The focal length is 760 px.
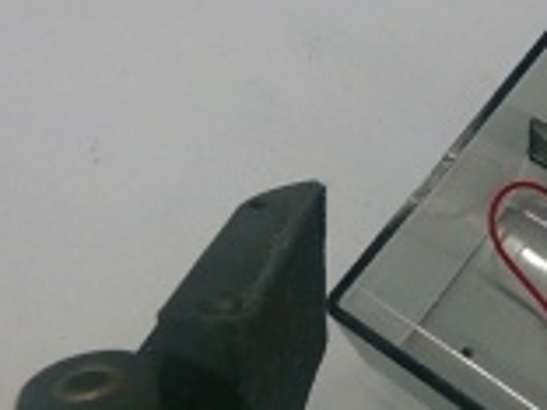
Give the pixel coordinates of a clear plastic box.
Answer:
[506, 103]

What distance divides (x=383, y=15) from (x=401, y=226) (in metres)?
0.102

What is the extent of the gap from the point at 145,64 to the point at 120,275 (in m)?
0.065

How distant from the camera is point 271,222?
89mm

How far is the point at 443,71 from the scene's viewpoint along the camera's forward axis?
7.92 inches

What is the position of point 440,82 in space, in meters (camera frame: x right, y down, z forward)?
(0.044, -0.033, 0.200)

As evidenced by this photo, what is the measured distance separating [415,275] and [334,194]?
0.047 m

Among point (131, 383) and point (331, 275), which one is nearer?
point (131, 383)

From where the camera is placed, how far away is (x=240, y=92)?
0.216m

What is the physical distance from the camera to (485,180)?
0.154m

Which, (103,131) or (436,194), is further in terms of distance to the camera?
(103,131)

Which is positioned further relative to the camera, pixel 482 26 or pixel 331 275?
pixel 482 26

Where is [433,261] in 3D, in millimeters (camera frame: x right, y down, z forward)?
(33, 12, 155)

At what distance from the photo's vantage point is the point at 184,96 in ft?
0.722

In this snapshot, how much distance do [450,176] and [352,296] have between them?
2.8cm

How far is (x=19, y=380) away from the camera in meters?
0.192

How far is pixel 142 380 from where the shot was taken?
7.1 cm

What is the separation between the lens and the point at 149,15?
0.239 meters
